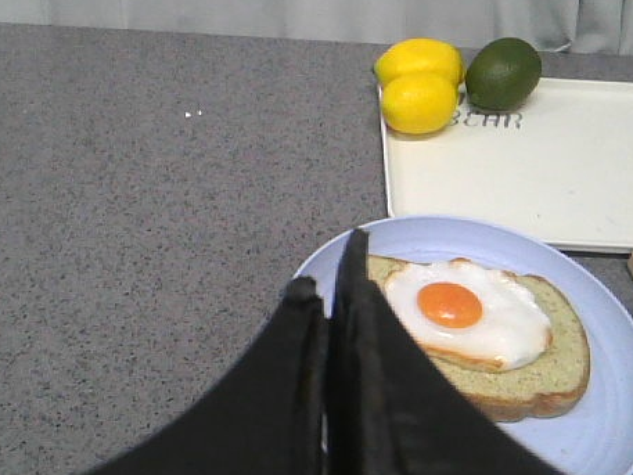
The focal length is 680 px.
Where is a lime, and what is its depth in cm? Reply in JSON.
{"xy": [503, 72], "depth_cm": 64.7}
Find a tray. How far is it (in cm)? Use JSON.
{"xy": [599, 168], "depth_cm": 61.0}
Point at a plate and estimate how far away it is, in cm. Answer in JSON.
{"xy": [599, 442], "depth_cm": 38.5}
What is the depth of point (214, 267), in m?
0.49
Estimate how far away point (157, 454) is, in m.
0.07
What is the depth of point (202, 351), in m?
0.43
